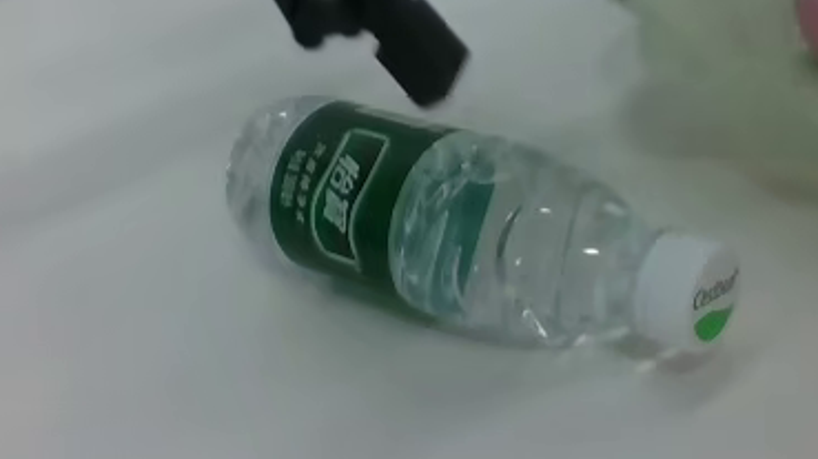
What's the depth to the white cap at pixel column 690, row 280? Depth: 36.2cm.
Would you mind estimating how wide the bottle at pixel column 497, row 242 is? I'd say 5.9cm.
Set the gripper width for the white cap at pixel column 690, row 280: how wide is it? 2.9cm or so.
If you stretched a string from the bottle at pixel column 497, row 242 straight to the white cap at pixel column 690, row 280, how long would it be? Roughly 5.9cm.
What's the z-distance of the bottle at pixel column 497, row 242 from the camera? Roughly 39.0cm.
